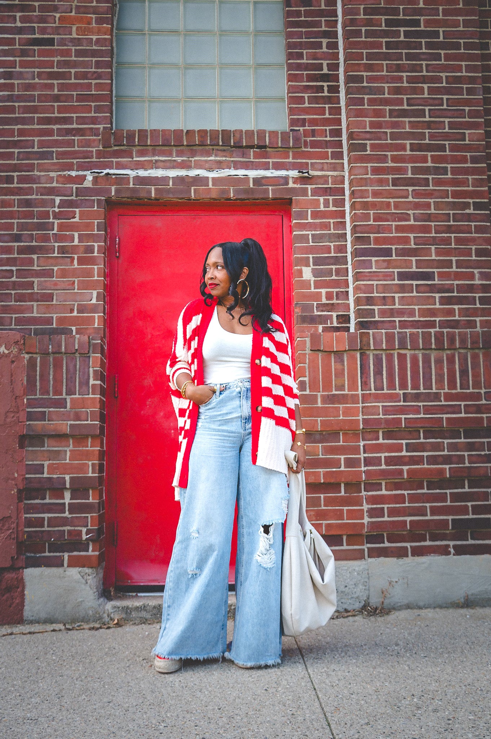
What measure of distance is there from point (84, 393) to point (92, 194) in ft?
4.17

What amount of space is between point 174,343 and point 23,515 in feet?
4.88

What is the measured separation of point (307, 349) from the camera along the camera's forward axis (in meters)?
3.37

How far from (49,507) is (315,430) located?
5.45 ft

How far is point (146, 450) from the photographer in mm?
3480

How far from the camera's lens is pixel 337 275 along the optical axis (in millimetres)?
3496

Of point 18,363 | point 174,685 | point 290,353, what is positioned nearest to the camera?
point 174,685

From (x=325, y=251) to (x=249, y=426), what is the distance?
1.47 m

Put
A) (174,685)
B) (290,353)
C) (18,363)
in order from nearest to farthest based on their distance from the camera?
1. (174,685)
2. (290,353)
3. (18,363)

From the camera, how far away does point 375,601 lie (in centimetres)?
328

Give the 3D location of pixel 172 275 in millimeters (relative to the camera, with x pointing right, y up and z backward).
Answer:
(-475, 610, -3553)

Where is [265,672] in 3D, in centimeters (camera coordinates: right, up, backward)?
(9, -136, -245)

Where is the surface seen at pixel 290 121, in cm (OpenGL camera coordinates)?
(29, 163, -360)

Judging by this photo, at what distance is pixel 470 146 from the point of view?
11.7 feet

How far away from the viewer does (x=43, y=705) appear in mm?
2213

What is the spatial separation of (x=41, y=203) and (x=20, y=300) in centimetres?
63

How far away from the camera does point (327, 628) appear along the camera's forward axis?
304 centimetres

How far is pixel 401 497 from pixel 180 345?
1.70 m

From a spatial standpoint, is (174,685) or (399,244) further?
(399,244)

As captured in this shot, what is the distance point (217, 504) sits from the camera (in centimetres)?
250

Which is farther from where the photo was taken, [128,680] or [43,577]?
[43,577]

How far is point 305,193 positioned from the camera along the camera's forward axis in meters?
3.54

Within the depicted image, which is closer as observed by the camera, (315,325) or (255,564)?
(255,564)
